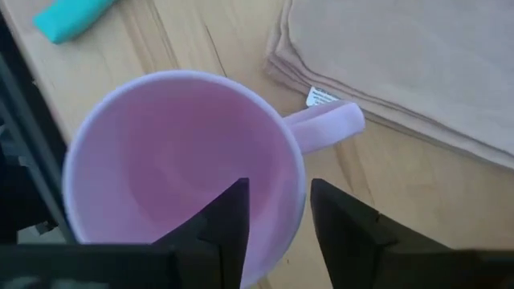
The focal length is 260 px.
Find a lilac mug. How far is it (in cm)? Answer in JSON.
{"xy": [177, 160], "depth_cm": 15.0}
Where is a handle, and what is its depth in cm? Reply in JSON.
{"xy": [326, 128], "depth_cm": 10.5}
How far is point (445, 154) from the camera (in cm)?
18.6
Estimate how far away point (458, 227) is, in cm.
19.2
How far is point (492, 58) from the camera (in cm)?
17.2
